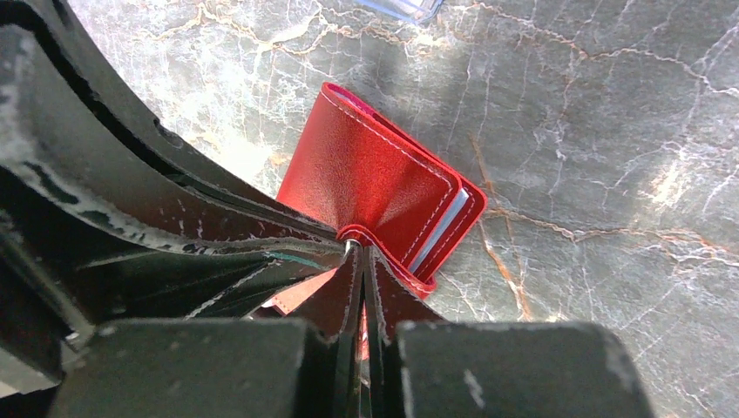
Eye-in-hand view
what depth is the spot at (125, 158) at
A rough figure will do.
The camera is 7 cm from the spot at (125, 158).
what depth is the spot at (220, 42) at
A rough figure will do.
The camera is 19 cm from the spot at (220, 42).
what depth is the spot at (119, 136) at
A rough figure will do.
The camera is 7 cm from the spot at (119, 136).
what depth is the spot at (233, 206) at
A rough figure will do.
The camera is 10 cm from the spot at (233, 206).
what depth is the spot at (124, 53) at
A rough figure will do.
The camera is 24 cm from the spot at (124, 53).
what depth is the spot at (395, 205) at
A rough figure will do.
The camera is 15 cm from the spot at (395, 205).
